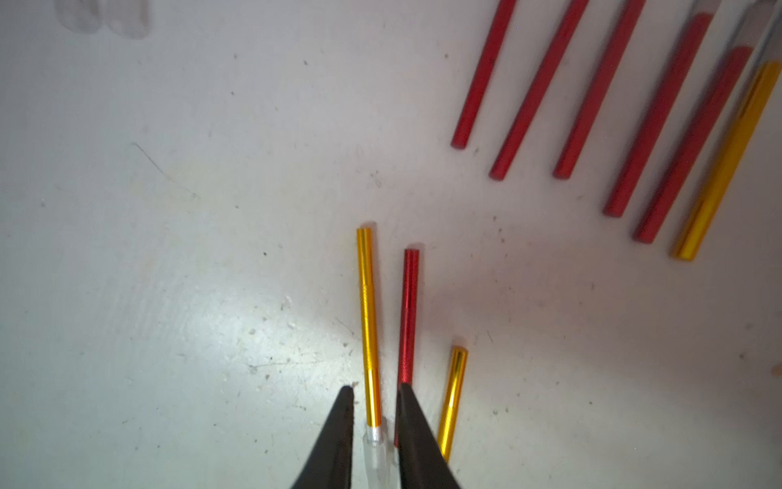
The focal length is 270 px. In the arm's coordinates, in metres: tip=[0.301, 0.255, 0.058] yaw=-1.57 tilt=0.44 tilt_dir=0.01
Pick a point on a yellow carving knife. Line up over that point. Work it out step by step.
Yellow carving knife: at (367, 316)
Where the gripper would land: (379, 347)
Offset right in the picture ≈ -0.006 m
Offset up in the picture ≈ 0.015 m
Picture right, in the arm's axes = (cos(yaw), sin(yaw)) = (cos(-1.57), sin(-1.57)) = (0.001, -1.000)
Picture up, in the arm's axes = (-sin(yaw), cos(yaw)) = (1.000, 0.001)
Move = offset right * picture right + offset up * picture up = -0.006 * (0.001, -1.000) + 0.015 * (1.000, 0.001) = (0.015, 0.006) m
Target = tip + move = (0.301, 0.255) + (0.015, 0.006) = (0.316, 0.261) m
Length of the move = sqrt(0.015^2 + 0.006^2) = 0.016 m
Lined up to begin with (within 0.02 m)? 0.016 < 0.02, so yes
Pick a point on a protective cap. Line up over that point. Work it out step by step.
Protective cap: at (375, 459)
Where the gripper would land: (379, 347)
Offset right in the picture ≈ -0.002 m
Offset up in the picture ≈ -0.059 m
Picture right, in the arm's axes = (cos(yaw), sin(yaw)) = (cos(-1.57), sin(-1.57)) = (0.001, -1.000)
Picture up, in the arm's axes = (-sin(yaw), cos(yaw)) = (1.000, 0.001)
Move = offset right * picture right + offset up * picture up = -0.002 * (0.001, -1.000) + (-0.059) * (1.000, 0.001) = (-0.059, 0.002) m
Target = tip + move = (0.301, 0.255) + (-0.059, 0.002) = (0.242, 0.257) m
Length of the move = sqrt((-0.059)^2 + 0.002^2) = 0.059 m
Lined up to begin with (within 0.02 m)? 0.059 >= 0.02, so no
